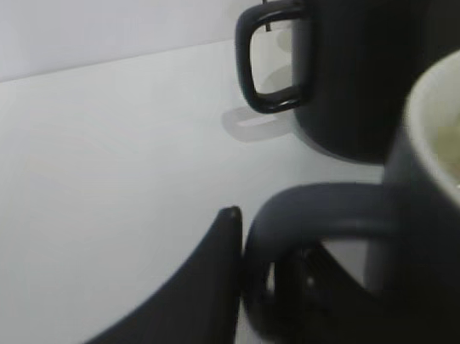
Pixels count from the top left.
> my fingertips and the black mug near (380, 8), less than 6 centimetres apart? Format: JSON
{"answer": false}
